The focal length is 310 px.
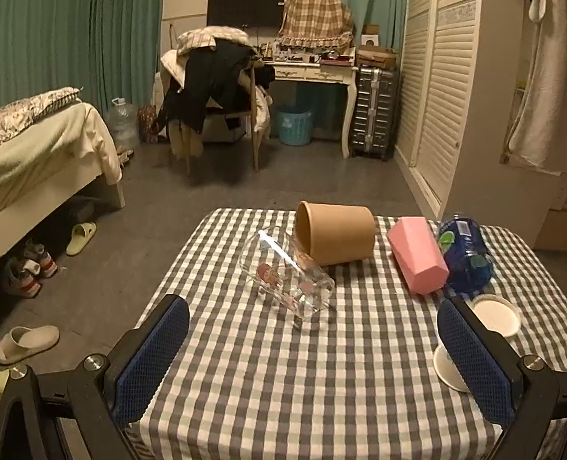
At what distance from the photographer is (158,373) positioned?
0.280 ft

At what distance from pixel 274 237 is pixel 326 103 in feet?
7.737

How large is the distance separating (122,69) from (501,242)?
3.586 meters

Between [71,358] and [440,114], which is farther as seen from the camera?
[440,114]

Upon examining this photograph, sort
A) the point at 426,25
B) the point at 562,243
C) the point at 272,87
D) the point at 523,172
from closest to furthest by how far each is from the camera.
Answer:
the point at 523,172 → the point at 562,243 → the point at 426,25 → the point at 272,87

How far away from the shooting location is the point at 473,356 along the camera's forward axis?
76 mm

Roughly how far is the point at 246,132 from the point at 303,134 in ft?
1.602

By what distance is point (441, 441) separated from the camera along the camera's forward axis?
0.193 metres

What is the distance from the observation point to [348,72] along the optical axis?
6.443 feet

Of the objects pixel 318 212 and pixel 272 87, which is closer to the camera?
pixel 318 212

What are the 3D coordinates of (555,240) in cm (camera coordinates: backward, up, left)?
(-118.9, -8.6, -148.0)

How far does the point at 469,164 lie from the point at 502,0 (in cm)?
72.4

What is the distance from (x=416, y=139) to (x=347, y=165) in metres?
0.559

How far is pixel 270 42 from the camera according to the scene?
7.411 feet

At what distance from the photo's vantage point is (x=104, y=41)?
253.0cm

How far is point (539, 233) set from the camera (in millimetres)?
1188

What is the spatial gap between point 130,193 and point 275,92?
1.542 m

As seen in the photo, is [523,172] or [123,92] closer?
[523,172]

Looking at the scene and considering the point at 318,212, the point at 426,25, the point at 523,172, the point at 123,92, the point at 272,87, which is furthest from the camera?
the point at 123,92

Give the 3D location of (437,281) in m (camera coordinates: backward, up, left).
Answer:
(-0.341, -0.066, -0.188)

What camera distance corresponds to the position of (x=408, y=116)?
1.989m

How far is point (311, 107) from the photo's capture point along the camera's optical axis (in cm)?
248.5

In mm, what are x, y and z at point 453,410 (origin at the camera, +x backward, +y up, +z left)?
(-217, -174, -152)
